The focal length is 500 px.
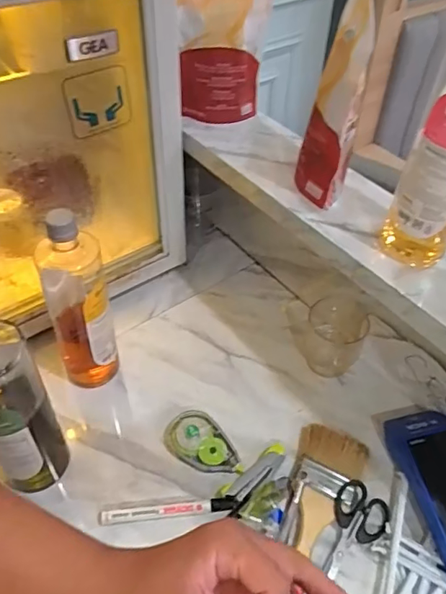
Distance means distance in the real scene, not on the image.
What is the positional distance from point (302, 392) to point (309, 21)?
1.139m

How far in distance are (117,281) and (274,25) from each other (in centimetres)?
95.9

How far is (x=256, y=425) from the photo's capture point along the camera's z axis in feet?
2.221

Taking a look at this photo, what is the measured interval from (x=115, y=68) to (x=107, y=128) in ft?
0.237

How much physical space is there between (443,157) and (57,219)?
0.387m

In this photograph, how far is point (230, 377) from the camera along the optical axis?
731mm

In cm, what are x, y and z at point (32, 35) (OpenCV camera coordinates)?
(-21.9, -30.2, 57.4)

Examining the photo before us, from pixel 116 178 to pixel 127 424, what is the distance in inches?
12.75

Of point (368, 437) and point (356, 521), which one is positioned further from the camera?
point (368, 437)

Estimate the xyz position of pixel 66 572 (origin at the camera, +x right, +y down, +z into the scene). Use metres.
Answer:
(-0.094, 0.167, 0.327)

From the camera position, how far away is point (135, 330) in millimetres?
777

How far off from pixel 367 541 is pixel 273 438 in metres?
0.159

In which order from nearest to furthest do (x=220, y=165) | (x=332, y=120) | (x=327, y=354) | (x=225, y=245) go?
(x=332, y=120)
(x=220, y=165)
(x=327, y=354)
(x=225, y=245)

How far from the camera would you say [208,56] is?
64.3 cm

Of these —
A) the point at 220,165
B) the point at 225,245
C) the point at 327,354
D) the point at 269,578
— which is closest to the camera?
the point at 269,578

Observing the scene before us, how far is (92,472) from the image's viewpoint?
24.71 inches

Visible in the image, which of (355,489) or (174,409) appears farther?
(174,409)

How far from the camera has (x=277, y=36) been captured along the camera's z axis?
4.409 ft

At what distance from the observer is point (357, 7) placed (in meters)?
0.473

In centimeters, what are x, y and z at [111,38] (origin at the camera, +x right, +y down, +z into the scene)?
(-12.0, -28.0, 53.2)

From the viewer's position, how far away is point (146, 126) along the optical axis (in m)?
0.649

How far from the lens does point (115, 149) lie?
638 mm

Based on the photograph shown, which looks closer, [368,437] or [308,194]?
[308,194]
